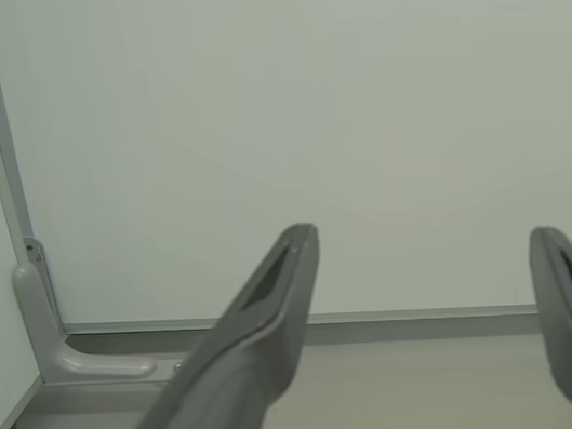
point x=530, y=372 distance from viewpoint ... 844 mm
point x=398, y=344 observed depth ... 958 mm
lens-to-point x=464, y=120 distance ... 784 mm
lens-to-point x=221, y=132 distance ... 820 mm
